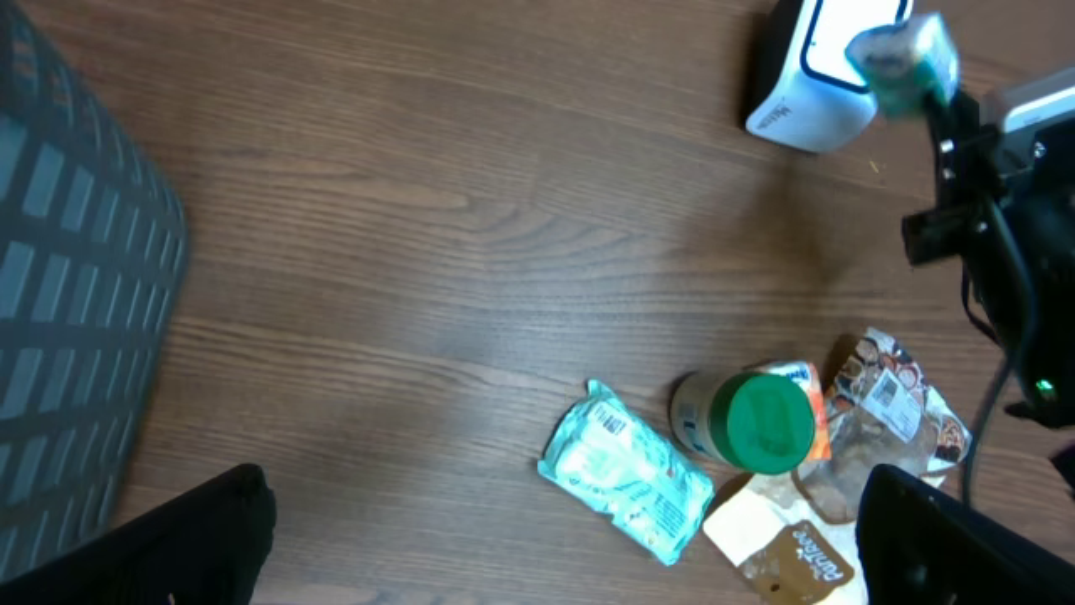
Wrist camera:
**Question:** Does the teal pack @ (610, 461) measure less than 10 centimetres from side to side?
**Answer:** yep

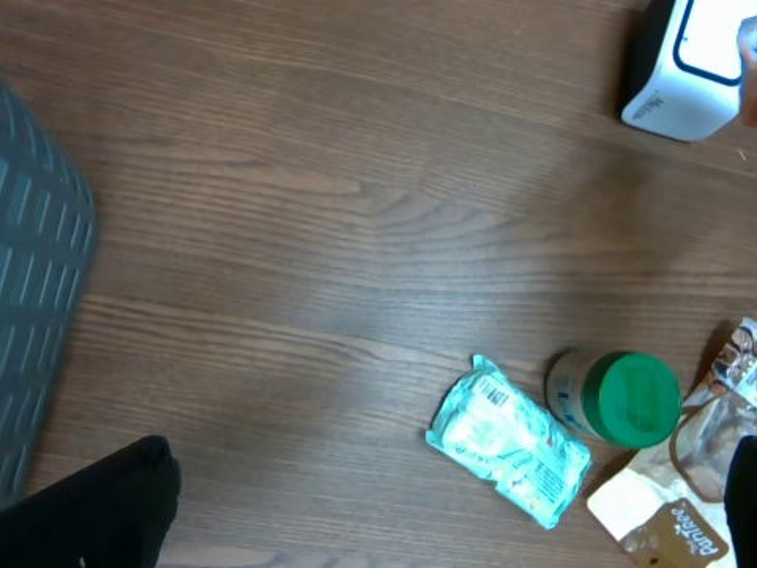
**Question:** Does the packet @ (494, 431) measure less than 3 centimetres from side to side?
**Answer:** nope

